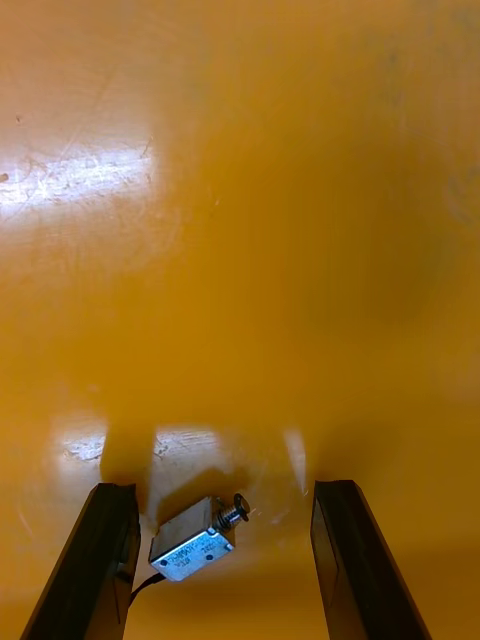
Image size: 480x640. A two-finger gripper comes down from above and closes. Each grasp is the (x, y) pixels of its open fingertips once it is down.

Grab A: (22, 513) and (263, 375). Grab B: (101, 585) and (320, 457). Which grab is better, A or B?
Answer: B

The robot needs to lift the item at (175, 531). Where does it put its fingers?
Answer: [[159, 484], [240, 561]]

